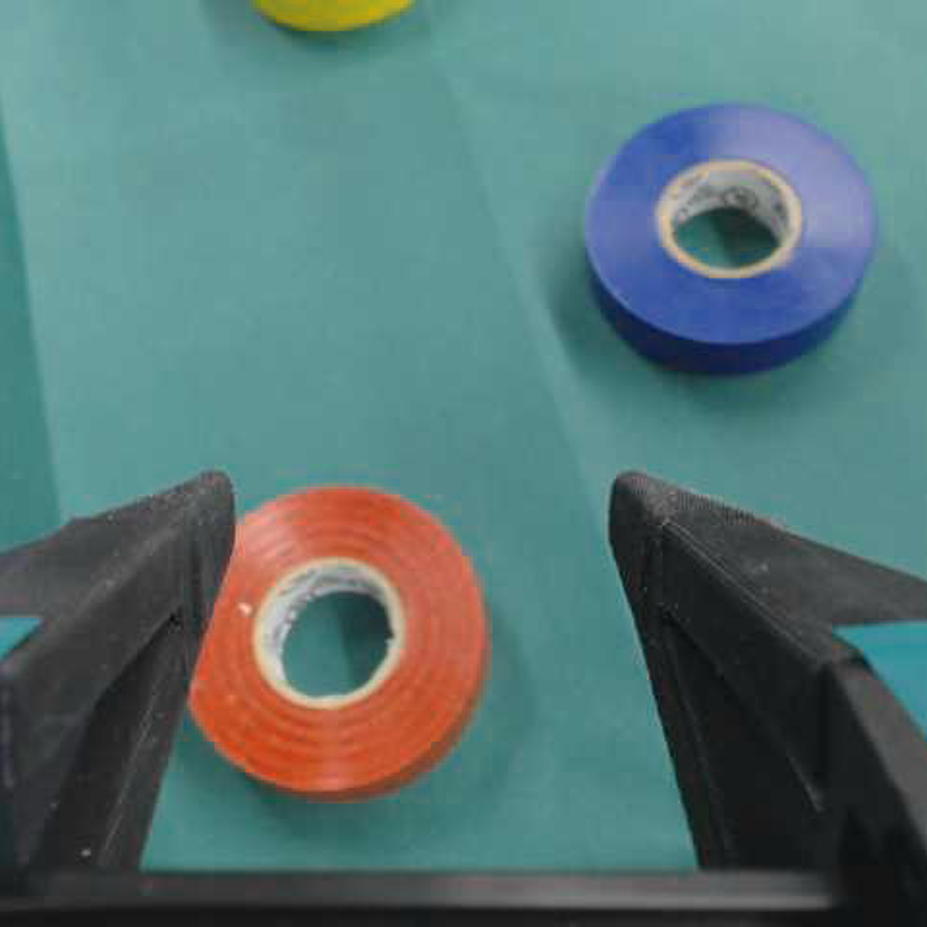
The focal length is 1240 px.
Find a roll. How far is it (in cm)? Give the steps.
Pixel: (364, 725)
Endpoints: (304, 793), (395, 494)
Apparent span = √((395 − 304)² + (793 − 494)²) = 313 px
Physical span ≈ 7.5 cm
Depth = focal length × physical span ÷ apparent span = 1240 × 7.5 ÷ 313 = 29.7 cm
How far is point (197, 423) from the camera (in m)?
0.347
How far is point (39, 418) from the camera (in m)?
0.353
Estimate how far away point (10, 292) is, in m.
0.373
